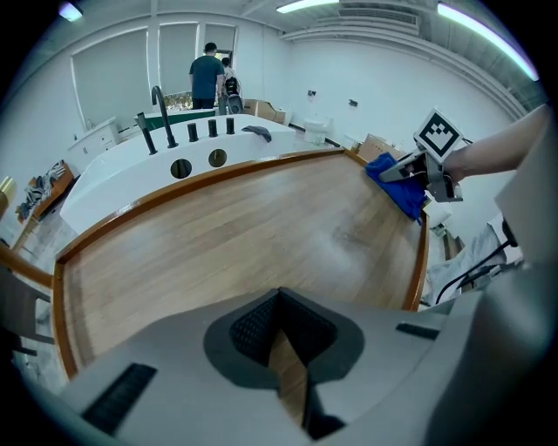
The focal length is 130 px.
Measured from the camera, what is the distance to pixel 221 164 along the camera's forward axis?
696 mm

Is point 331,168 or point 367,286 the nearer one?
point 367,286

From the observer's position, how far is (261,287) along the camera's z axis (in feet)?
0.360

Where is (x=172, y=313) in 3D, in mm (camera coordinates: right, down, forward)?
(-89, 75, 80)

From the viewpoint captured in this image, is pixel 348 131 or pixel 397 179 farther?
pixel 348 131

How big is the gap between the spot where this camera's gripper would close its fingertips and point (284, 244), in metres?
0.043

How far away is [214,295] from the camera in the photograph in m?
0.098

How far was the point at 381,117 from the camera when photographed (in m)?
1.704

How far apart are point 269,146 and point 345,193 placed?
78.6cm

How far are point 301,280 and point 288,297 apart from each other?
1.16 inches

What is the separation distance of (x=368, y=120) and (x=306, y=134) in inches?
52.22

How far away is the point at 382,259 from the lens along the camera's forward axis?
0.488ft

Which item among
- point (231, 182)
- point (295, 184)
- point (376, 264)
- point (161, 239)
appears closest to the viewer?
point (161, 239)

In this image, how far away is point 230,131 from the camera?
610mm

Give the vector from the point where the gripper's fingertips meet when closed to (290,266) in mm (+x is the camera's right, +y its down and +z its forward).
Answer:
(4, -11, 16)

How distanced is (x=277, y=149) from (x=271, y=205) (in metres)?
0.874

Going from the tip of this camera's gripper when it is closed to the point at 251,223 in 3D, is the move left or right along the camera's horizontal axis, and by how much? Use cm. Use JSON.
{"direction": "left", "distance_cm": 3.8}

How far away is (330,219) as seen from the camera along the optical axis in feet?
0.566

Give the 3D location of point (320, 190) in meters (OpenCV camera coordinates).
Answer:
(0.068, -0.055, 0.205)

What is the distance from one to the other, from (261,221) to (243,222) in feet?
0.065

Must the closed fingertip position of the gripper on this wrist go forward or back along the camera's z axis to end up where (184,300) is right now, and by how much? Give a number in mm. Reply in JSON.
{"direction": "back", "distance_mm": 21}

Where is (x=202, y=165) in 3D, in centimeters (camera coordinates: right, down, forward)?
(-40.8, -31.9, 62.1)

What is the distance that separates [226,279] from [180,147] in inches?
27.30

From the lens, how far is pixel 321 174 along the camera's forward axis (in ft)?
0.771

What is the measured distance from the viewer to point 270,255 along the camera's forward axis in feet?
0.423

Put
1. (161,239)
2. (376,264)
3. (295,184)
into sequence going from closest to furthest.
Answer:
(161,239)
(376,264)
(295,184)

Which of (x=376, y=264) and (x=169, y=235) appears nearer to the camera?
(x=169, y=235)
